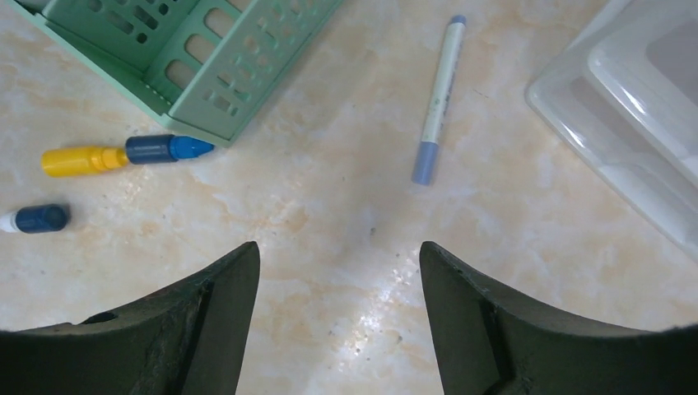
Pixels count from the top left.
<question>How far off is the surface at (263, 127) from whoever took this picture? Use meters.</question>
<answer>Roughly 0.264 meters from the viewpoint.</answer>
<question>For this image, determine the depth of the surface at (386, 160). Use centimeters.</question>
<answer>The surface at (386, 160) sits about 26.3 centimeters away.</answer>
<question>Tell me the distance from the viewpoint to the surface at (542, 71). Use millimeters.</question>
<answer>Estimated at 260 millimeters.</answer>
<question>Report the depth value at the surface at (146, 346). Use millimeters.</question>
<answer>Approximately 63 millimeters.</answer>
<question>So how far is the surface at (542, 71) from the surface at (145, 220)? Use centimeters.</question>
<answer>They're about 31.6 centimeters apart.</answer>
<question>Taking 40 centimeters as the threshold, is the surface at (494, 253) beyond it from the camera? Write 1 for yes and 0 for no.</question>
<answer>0</answer>
